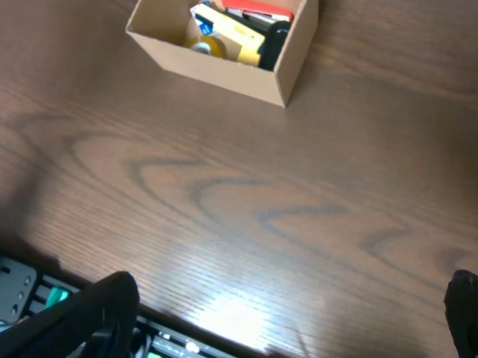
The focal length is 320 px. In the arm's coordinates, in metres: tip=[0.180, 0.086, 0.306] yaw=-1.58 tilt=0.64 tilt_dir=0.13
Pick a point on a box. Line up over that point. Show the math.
Box: pixel (162, 26)
Going straight down, the gripper lands at: (312, 256)
Error right in the picture: about -0.197 m
Error up in the picture: about 0.297 m
Picture right, in the arm's axes = (cos(yaw), sin(yaw)) = (cos(-1.58), sin(-1.58)) = (-0.009, -1.000)
Picture up, in the arm's axes = (-sin(yaw), cos(yaw)) = (1.000, -0.009)
Move = error right * picture right + error up * picture up = -0.197 * (-0.009, -1.000) + 0.297 * (1.000, -0.009) = (0.299, 0.194) m
New position = tip + move = (0.180, 0.086) + (0.299, 0.194) = (0.479, 0.280) m
Distance to move = sqrt(0.299^2 + 0.194^2) = 0.356 m
Lined up before moving (within 0.02 m)? 0.356 >= 0.02, so no
